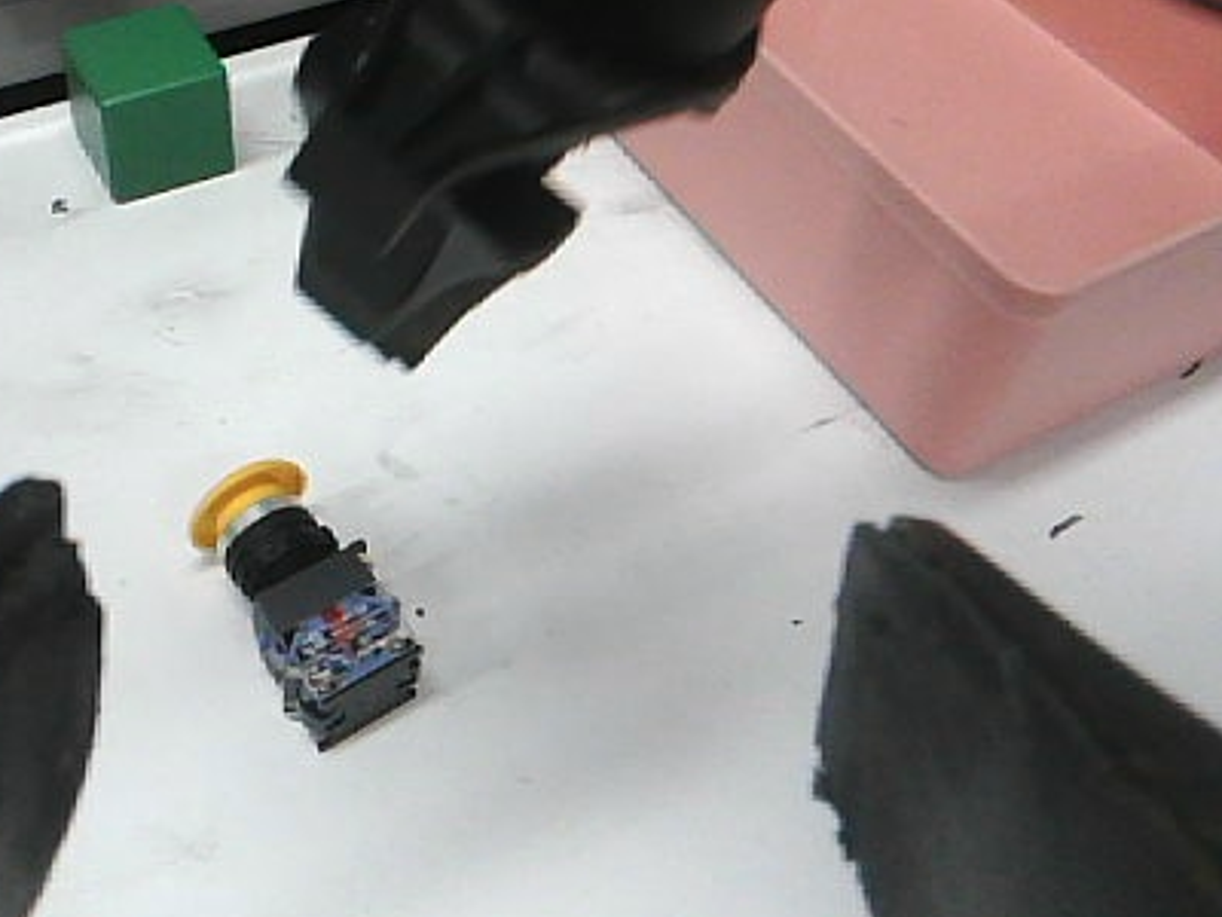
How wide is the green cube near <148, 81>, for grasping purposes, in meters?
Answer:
Something like 0.060 m.
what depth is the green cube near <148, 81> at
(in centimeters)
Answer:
The camera is 53.9 cm from the green cube near <148, 81>.
